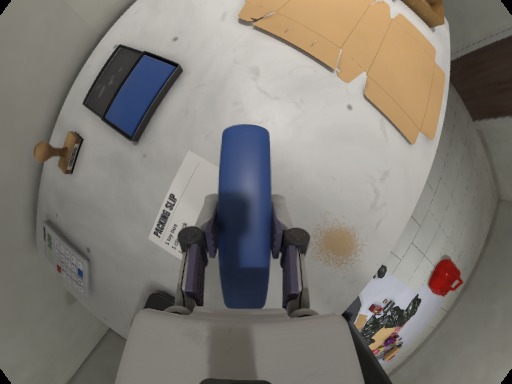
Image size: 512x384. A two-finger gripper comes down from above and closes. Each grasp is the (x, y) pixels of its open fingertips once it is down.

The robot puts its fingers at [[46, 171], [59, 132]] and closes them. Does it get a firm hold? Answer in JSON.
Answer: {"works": true}

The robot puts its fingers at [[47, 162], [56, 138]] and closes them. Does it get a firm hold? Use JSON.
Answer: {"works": true}

